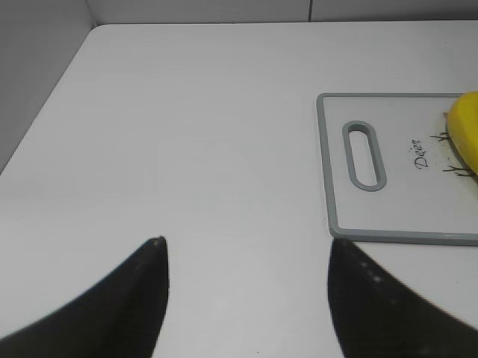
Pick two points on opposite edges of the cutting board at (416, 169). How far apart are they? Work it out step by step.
Real span ≈ 15.6 cm
Edge pixels: (323, 169), (467, 169)
Span in pixels = 467 - 323 = 144 px
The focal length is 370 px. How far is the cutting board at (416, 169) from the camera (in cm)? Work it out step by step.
Distance = focal length × real span / span in pixels = 370 × 15.6 / 144 = 40.1 cm
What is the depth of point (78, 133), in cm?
49.0
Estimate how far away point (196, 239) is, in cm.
37.6
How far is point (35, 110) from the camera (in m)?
0.52
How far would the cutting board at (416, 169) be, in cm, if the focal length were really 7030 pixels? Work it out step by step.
Distance = focal length × real span / span in pixels = 7030 × 15.6 / 144 = 761.6 cm
